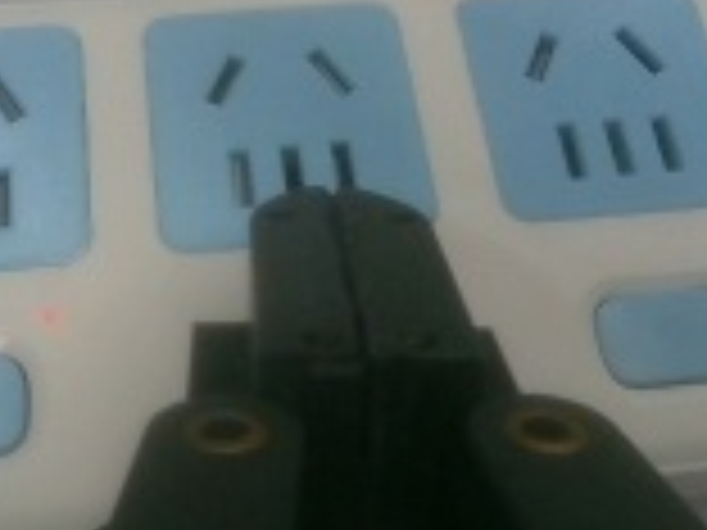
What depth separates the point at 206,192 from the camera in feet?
0.394

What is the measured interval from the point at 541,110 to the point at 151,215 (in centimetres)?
5.2

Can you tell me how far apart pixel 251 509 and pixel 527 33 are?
9.1cm

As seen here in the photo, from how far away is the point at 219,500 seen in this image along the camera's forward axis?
0.064 m

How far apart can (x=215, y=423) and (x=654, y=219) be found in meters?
0.074

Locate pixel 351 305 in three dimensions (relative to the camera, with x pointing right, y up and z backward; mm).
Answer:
(0, -3, -84)

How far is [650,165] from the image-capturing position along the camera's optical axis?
0.427 feet

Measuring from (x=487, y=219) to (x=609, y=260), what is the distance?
0.015m

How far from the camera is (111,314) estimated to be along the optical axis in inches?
4.45

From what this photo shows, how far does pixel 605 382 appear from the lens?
0.391ft

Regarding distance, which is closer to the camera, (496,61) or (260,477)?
(260,477)

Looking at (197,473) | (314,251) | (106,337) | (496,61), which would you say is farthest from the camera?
(496,61)

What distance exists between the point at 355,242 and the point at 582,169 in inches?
1.92

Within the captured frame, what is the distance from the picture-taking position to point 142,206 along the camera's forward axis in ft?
0.388

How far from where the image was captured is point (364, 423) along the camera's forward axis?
0.078 metres

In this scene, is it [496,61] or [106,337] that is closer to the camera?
[106,337]

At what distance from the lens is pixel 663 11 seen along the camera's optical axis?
14.0 cm

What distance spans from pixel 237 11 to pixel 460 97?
32mm

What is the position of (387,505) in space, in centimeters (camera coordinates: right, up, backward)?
(0.2, -1.9, -8.0)

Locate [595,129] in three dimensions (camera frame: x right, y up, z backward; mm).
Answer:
(31, 18, -131)

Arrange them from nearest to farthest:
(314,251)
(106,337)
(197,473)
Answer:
1. (197,473)
2. (314,251)
3. (106,337)

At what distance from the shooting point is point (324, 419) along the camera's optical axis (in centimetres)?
7.8

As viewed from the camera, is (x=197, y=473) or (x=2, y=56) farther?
(x=2, y=56)
